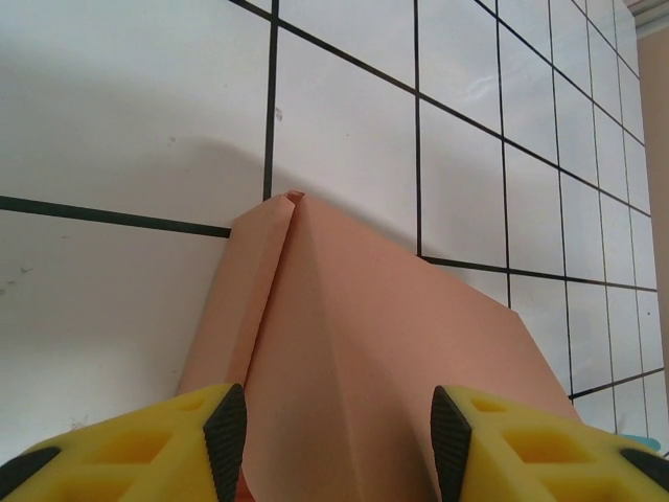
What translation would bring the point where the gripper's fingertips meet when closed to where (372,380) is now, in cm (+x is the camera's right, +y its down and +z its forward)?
(0.9, -0.3, 0.9)

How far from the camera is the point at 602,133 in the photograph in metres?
0.461

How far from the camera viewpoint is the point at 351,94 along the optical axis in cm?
21.3

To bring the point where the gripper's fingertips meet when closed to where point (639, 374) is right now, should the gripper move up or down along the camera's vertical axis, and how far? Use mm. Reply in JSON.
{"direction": "down", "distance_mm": 103}

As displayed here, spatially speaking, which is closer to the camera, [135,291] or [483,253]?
[135,291]

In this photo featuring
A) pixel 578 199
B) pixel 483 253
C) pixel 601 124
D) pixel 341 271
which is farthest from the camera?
pixel 601 124

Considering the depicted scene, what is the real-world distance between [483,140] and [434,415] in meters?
0.247

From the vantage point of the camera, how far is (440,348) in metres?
0.138

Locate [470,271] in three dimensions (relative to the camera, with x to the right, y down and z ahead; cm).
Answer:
(9.0, 1.2, 26.8)

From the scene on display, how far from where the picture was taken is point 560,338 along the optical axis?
343 millimetres

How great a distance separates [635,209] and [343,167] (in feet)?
1.595

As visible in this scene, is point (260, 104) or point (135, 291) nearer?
point (135, 291)

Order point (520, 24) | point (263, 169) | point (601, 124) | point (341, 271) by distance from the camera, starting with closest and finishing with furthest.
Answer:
point (341, 271), point (263, 169), point (520, 24), point (601, 124)

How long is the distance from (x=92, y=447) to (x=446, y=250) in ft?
0.720

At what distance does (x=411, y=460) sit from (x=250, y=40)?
17.0 cm

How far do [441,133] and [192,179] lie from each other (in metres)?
0.168

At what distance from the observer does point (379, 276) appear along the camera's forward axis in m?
0.139

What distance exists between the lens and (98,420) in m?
0.128

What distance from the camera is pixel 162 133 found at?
0.150 metres

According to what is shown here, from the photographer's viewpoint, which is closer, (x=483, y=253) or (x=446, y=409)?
(x=446, y=409)

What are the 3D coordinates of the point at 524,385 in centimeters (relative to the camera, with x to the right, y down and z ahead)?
(7.8, 5.4, 16.8)

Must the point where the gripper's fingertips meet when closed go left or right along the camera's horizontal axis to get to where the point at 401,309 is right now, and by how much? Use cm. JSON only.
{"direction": "right", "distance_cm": 2.1}

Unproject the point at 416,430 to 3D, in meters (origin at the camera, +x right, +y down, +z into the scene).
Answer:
(0.021, 0.044, 0.102)

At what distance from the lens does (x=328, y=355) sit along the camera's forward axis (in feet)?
0.331

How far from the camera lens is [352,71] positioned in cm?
21.5

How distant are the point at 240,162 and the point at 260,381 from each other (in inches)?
3.63

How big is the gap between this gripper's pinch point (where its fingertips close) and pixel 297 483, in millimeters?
20
